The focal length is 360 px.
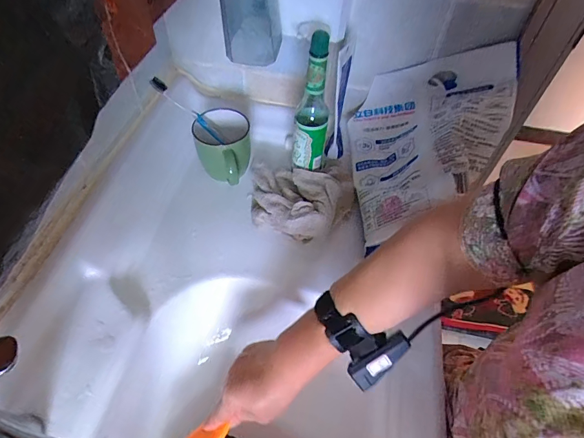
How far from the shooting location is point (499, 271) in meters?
0.265

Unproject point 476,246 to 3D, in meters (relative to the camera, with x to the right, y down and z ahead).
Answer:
(0.138, 0.020, 0.272)

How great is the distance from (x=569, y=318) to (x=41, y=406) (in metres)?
0.464

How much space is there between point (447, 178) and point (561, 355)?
1.052 ft

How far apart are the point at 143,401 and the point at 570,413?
43.8 centimetres

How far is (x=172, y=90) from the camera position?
2.077ft

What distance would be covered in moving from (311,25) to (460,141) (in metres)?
0.248

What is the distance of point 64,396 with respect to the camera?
383mm

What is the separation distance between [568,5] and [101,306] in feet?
2.340

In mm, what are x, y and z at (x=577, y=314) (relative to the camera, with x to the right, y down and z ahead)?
(149, 50, 190)

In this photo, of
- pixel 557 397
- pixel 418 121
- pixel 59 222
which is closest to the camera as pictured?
pixel 557 397

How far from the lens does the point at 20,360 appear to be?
391 mm

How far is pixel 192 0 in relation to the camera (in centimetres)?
51.1

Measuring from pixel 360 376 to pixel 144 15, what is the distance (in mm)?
379

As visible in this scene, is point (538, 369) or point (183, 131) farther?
point (183, 131)

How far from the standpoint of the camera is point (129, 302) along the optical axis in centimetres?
45.8

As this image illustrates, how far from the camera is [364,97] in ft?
2.057

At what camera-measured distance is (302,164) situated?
0.556 meters

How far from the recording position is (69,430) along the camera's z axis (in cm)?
37.1

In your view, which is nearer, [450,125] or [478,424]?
[478,424]

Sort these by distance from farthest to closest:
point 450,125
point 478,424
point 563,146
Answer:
point 450,125
point 478,424
point 563,146

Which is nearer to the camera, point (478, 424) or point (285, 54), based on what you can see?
point (478, 424)

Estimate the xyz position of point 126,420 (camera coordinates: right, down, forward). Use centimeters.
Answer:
(-19.4, 23.6, 42.9)
